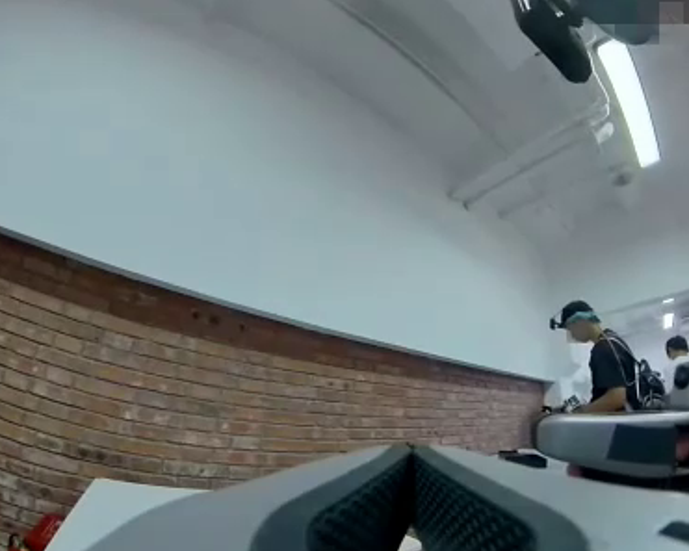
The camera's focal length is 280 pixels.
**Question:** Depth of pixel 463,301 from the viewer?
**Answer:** approx. 6.3 feet

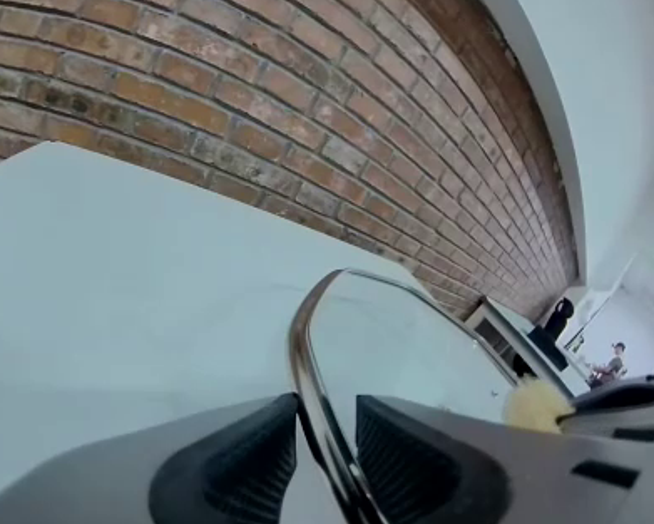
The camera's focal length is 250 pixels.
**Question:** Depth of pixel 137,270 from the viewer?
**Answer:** approx. 0.6 feet

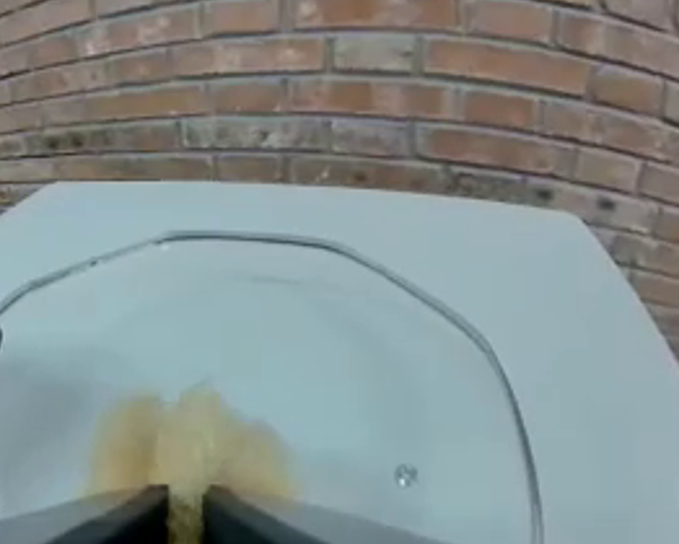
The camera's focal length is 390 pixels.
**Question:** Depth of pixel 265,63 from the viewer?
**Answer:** approx. 1.8 feet

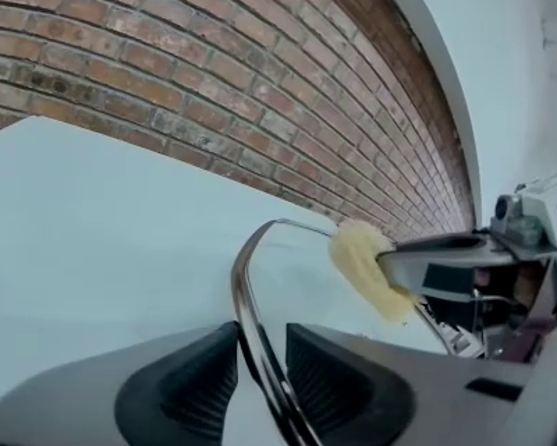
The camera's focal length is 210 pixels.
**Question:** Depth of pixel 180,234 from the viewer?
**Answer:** approx. 0.8 feet

